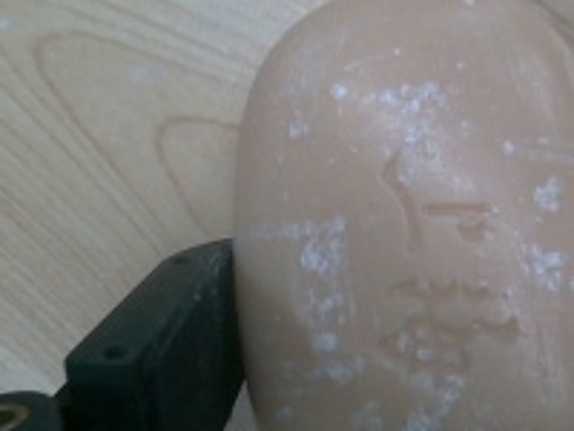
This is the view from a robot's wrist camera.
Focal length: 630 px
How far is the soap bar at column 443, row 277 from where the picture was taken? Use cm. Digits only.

7.7

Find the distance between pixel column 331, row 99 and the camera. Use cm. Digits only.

8.7

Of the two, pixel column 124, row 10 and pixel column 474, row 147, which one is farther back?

pixel column 124, row 10

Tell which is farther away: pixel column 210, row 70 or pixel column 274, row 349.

pixel column 210, row 70

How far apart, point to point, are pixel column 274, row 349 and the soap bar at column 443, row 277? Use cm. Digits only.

2.3

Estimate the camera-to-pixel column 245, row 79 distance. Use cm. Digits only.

12.0

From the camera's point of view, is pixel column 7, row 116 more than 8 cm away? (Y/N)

Y

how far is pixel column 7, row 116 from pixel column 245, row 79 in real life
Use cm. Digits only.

4.5

